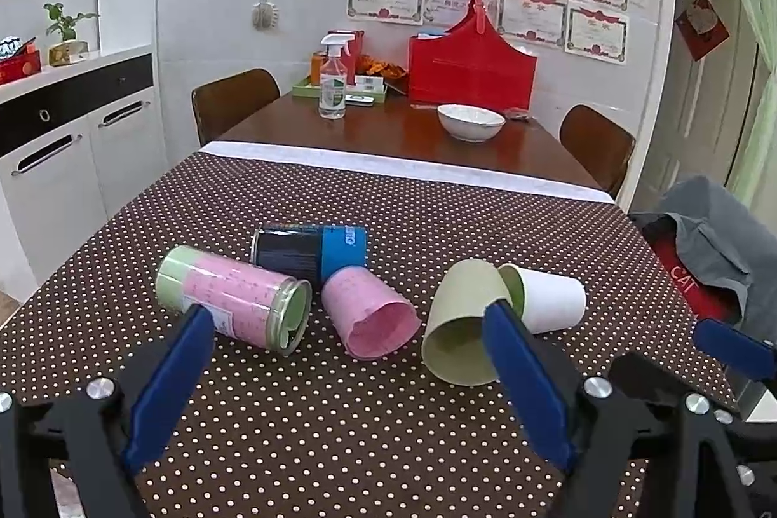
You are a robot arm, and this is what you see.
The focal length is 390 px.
At full length, the pink cup at (356, 298) measures close to 8.8 centimetres.
The range from the camera to the white bowl at (469, 122) is 84.7 centimetres.
Of the red bag at (469, 65) and the brown polka-dot cloth at (317, 459), the more remote from the camera is the red bag.
A straight line from the white bowl at (469, 122) to the pink cup at (356, 298) would be 64.4 centimetres long.
The width across the pink cup at (356, 298) works out to 6.0 centimetres.
